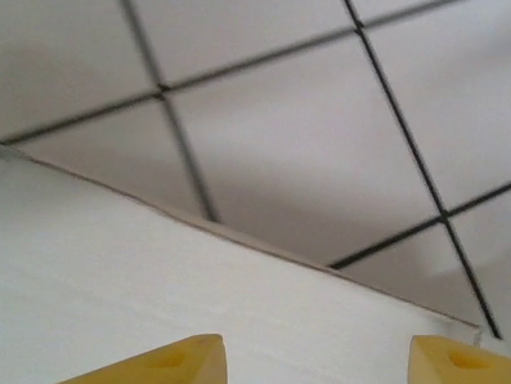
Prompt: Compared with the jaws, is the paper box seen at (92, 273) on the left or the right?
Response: left

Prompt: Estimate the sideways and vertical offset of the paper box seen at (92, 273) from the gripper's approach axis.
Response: left 8.9cm, down 5.5cm

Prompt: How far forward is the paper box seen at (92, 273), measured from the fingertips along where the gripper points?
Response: approximately 9.6cm

